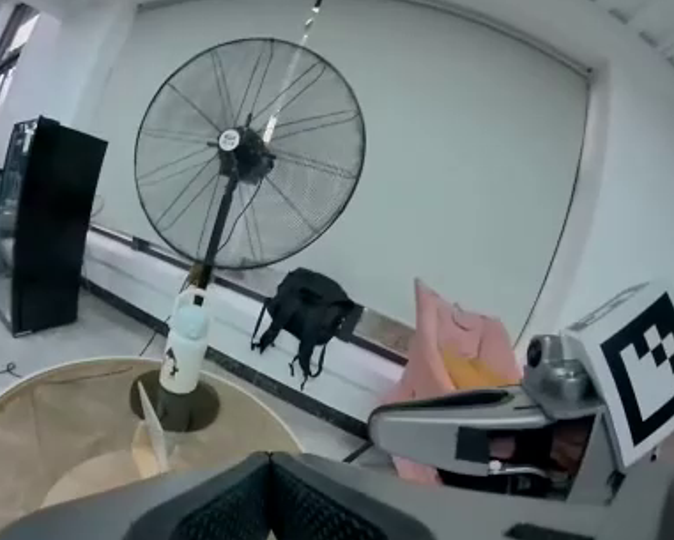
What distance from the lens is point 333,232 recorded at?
4.920 ft

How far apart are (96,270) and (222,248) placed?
57.67 inches

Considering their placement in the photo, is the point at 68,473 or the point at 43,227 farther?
the point at 43,227

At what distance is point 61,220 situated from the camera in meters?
0.869

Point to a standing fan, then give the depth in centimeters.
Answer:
(248, 154), 83.1 centimeters

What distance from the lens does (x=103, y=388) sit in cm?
40.6

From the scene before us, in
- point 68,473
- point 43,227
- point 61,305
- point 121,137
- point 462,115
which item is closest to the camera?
point 68,473

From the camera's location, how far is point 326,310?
131.2 centimetres

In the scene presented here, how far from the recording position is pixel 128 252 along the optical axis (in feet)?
5.231

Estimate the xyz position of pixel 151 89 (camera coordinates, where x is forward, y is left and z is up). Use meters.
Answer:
(1.594, 1.300, 1.472)

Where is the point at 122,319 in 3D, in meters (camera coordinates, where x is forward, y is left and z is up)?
(1.378, 1.400, -0.284)

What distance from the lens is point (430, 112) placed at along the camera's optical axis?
4.730ft

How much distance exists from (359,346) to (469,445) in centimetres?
149.5

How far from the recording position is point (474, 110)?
1419 mm

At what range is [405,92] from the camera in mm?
1452

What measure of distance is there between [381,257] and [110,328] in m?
1.658

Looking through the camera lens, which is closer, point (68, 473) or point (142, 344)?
point (68, 473)

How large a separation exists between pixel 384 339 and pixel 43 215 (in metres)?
1.913
